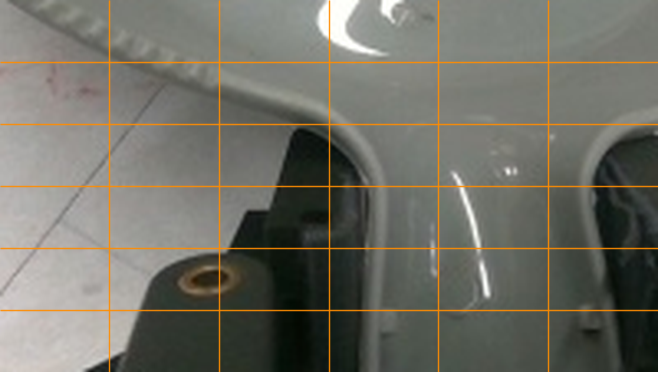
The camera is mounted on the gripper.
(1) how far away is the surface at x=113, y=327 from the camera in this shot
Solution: 12 cm
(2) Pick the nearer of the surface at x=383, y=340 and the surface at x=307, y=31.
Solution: The surface at x=383, y=340
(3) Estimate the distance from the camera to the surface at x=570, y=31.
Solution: 12 cm
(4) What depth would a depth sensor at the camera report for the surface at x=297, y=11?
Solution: 11 cm
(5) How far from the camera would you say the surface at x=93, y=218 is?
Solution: 13 cm
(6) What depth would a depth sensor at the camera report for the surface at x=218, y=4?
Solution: 11 cm
